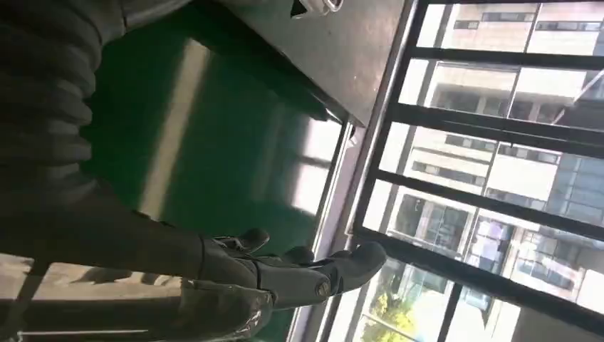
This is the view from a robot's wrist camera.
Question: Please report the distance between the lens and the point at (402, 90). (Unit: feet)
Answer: 8.2 feet.

